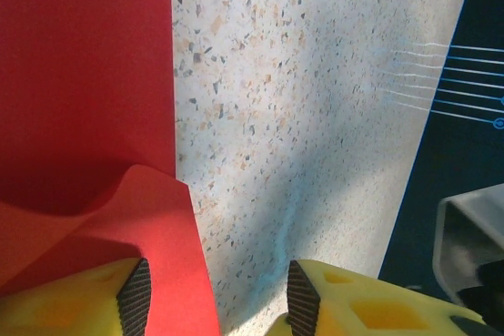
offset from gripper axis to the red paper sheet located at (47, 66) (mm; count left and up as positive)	[31, 57]
